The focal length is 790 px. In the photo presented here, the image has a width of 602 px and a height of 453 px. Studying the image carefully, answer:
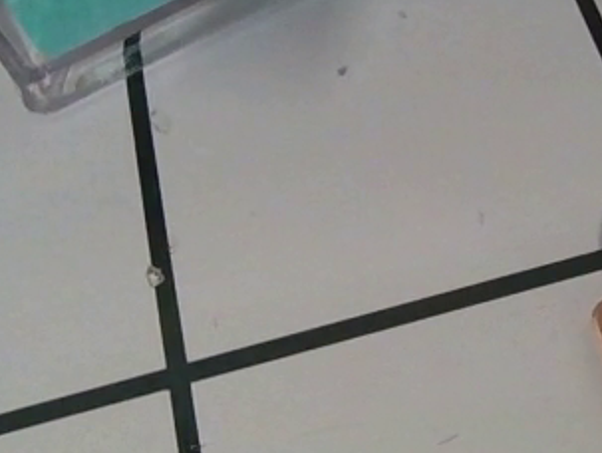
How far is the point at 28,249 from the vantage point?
166 millimetres

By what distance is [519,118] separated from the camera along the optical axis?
0.517 feet

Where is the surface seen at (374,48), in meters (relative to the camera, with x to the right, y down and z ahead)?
(0.016, -0.038, 0.172)

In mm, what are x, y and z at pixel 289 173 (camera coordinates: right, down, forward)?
(-2, -11, 162)

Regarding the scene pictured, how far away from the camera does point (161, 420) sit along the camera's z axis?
0.14 metres

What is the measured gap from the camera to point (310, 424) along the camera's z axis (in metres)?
0.14

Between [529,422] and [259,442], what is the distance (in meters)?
0.05

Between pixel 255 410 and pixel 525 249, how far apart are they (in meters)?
0.06

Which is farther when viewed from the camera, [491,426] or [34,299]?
[34,299]

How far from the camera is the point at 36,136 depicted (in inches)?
7.02

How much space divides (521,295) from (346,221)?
3.7 centimetres

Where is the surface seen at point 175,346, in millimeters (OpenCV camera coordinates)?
(-23, 23, 151)

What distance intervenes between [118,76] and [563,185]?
9.8cm

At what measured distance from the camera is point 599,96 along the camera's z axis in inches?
6.15

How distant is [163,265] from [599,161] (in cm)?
8.8

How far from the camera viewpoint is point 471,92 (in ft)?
0.53

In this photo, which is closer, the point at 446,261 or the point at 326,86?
the point at 446,261

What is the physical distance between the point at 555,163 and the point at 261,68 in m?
0.07

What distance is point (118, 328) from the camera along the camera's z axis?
0.15 m

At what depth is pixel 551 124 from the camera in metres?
0.16

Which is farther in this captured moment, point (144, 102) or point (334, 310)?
point (144, 102)

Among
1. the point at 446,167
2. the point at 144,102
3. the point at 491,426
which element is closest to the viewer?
the point at 491,426

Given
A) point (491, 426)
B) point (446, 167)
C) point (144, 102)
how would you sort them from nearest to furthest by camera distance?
point (491, 426), point (446, 167), point (144, 102)
